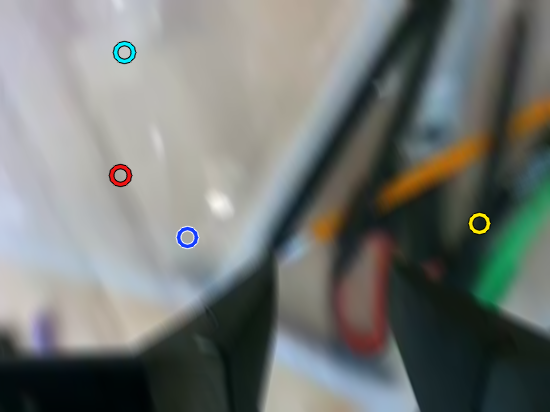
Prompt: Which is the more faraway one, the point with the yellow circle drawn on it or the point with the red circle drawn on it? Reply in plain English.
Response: Probably the point with the red circle drawn on it.

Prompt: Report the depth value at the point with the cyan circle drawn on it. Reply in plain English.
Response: Roughly 7.6 inches from the viewpoint.

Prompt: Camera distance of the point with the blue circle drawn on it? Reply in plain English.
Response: Its depth is about 8.2 inches.

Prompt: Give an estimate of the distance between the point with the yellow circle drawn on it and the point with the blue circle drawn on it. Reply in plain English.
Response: Close to 6.0 inches.

